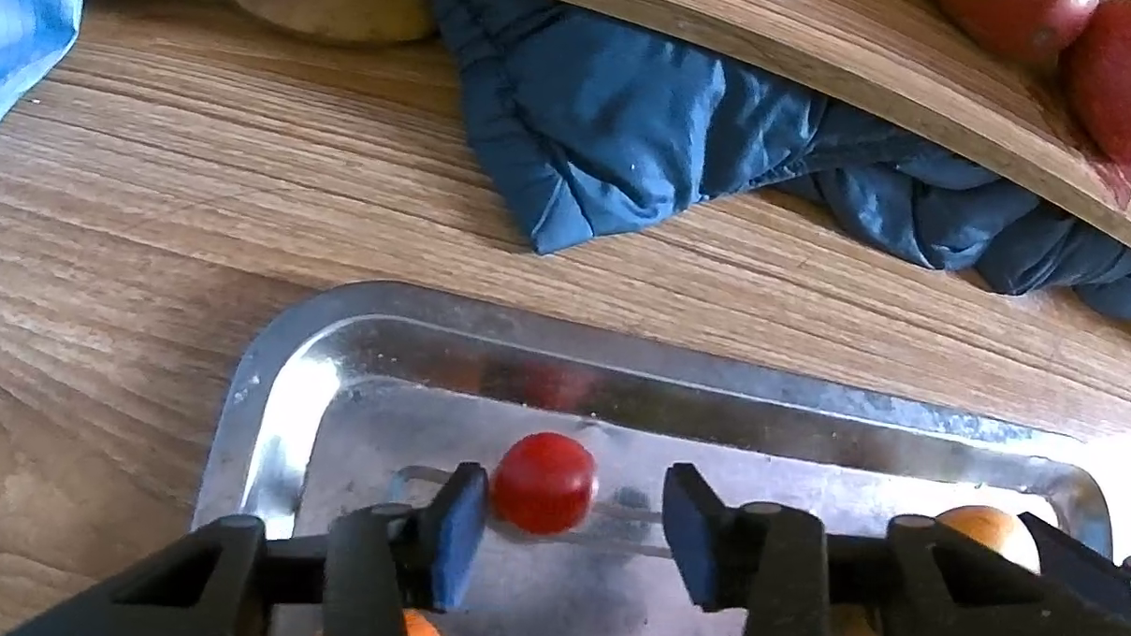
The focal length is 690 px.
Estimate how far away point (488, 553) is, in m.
0.163
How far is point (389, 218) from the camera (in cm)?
19.6
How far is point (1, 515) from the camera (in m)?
0.131
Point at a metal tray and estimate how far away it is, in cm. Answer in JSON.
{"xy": [373, 387], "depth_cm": 17.1}
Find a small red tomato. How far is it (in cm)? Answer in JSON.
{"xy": [545, 475], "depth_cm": 15.5}
